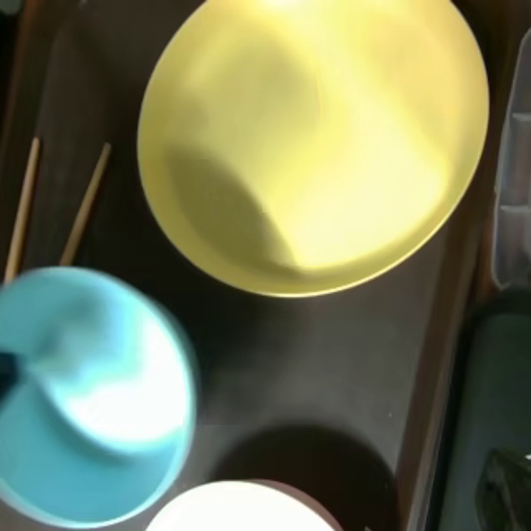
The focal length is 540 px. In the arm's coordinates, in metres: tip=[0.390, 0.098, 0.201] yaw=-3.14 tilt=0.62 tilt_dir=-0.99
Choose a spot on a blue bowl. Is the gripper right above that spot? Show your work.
Blue bowl: at (82, 447)
Going straight down, the gripper lands at: (346, 391)
Gap right in the image: about -0.139 m
Gap up in the image: about -0.033 m
Image right, in the arm's axes = (cos(yaw), sin(yaw)) = (cos(-3.14), sin(-3.14)) = (-1.000, -0.002)
Image up, in the arm's axes = (-sin(yaw), cos(yaw)) = (0.002, -1.000)
Move = gap right * image right + gap up * image up = -0.139 * (-1.000, -0.002) + (-0.033) * (0.002, -1.000) = (0.139, 0.033) m
Target = tip + move = (0.390, 0.098) + (0.139, 0.033) = (0.529, 0.131) m
Length of the move = sqrt(0.139^2 + 0.033^2) = 0.143 m
Lined up (within 0.02 m)? 0.143 >= 0.02, so no
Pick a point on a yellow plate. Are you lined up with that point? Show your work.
Yellow plate: at (314, 116)
Going straight down, the gripper lands at: (346, 391)
Gap right in the image: about -0.015 m
Gap up in the image: about 0.151 m
Image right, in the arm's axes = (cos(yaw), sin(yaw)) = (cos(-3.14), sin(-3.14)) = (-1.000, -0.002)
Image up, in the arm's axes = (-sin(yaw), cos(yaw)) = (0.002, -1.000)
Move = gap right * image right + gap up * image up = -0.015 * (-1.000, -0.002) + 0.151 * (0.002, -1.000) = (0.015, -0.151) m
Target = tip + move = (0.390, 0.098) + (0.015, -0.151) = (0.405, -0.053) m
Length of the move = sqrt(0.015^2 + (-0.151)^2) = 0.152 m
Lined up (within 0.02 m)? 0.152 >= 0.02, so no
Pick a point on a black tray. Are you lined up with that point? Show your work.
Black tray: at (528, 404)
Going straight down, the gripper lands at: (346, 391)
Gap right in the image: about 0.085 m
Gap up in the image: about -0.003 m
Image right, in the arm's axes = (cos(yaw), sin(yaw)) = (cos(-3.14), sin(-3.14)) = (-1.000, -0.002)
Image up, in the arm's axes = (-sin(yaw), cos(yaw)) = (0.002, -1.000)
Move = gap right * image right + gap up * image up = 0.085 * (-1.000, -0.002) + (-0.003) * (0.002, -1.000) = (-0.085, 0.003) m
Target = tip + move = (0.390, 0.098) + (-0.085, 0.003) = (0.305, 0.101) m
Length of the move = sqrt((-0.085)^2 + 0.003^2) = 0.085 m
Lined up (within 0.02 m)? 0.085 >= 0.02, so no
